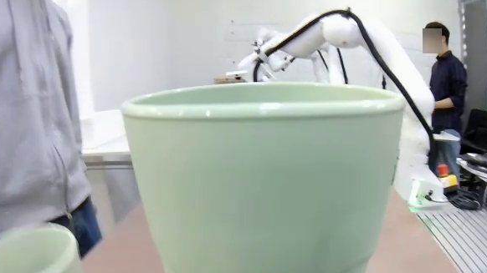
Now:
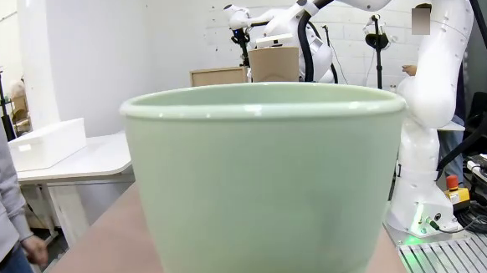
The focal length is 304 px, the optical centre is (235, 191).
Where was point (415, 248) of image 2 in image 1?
[413, 215]
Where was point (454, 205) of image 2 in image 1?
[445, 188]
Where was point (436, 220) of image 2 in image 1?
[429, 195]
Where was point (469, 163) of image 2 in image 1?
[458, 159]
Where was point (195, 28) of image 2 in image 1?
[214, 40]
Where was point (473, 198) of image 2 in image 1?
[461, 185]
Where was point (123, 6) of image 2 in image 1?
[150, 14]
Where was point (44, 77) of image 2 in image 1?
[82, 71]
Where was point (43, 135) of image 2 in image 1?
[92, 119]
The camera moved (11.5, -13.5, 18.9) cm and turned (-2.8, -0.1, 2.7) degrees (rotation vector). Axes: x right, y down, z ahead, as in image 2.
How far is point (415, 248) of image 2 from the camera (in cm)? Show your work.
Match in image 1: (413, 215)
Lens distortion: too large to triangulate
Depth by eye ~ 65.2 cm
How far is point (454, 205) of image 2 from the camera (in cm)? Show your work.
Match in image 1: (445, 188)
Lens distortion: too large to triangulate
Depth by eye ~ 73.6 cm
